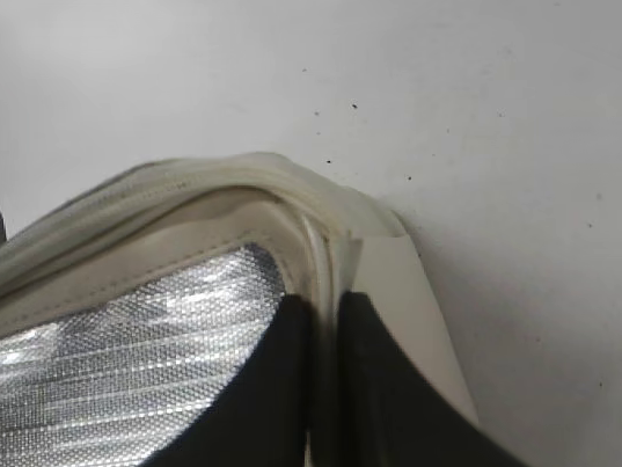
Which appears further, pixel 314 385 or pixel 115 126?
pixel 115 126

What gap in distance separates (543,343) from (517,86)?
4.15 inches

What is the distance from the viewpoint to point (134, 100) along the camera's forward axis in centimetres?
30.3

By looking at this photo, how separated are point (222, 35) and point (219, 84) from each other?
0.078ft

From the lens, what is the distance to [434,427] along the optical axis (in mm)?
74

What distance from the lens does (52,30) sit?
323 millimetres

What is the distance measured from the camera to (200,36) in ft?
0.944

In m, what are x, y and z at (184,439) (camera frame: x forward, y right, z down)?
(0.073, -0.016, 0.026)

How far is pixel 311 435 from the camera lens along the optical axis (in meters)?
0.105

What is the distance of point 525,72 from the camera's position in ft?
0.754

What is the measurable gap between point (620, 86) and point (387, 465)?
0.206 metres

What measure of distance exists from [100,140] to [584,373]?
26.0 centimetres

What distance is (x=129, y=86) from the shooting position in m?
0.304

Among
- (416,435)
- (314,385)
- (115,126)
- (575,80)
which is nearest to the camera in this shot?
(416,435)

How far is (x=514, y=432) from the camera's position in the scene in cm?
23.1

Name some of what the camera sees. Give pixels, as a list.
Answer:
- mesh [122, 376]

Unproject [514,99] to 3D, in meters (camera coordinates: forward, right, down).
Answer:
(0.231, 0.084, -0.055)

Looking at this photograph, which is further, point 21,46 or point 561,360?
point 21,46
